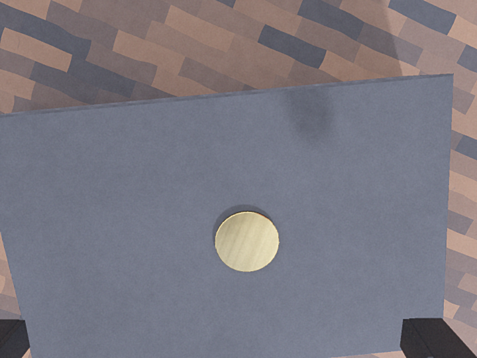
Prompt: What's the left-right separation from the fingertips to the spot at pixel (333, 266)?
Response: Right by 4.4 cm.

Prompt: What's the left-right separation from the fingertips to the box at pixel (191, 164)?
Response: Left by 1.0 cm.

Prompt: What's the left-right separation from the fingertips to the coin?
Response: Right by 1.0 cm.

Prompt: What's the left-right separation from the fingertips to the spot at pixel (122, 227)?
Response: Left by 3.7 cm.

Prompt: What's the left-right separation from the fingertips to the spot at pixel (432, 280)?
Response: Right by 8.5 cm.

